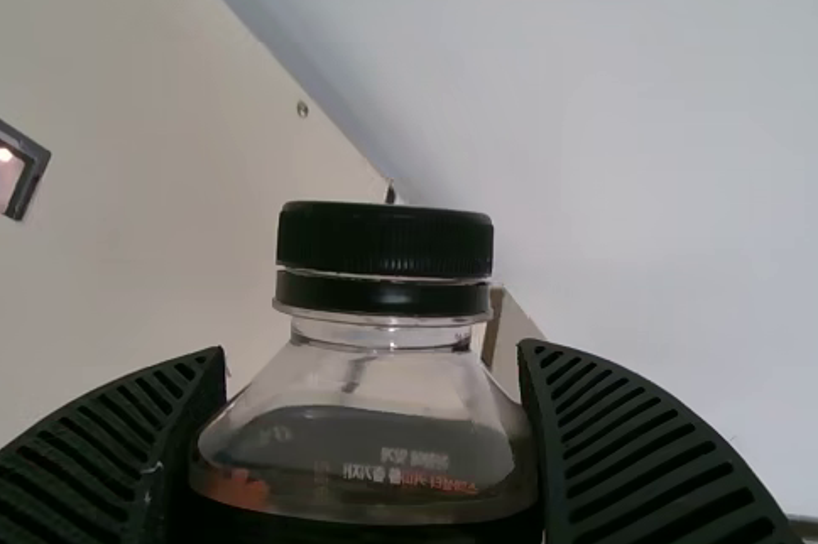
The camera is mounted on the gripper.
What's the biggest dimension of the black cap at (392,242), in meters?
0.035 m
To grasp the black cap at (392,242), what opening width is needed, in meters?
0.016 m
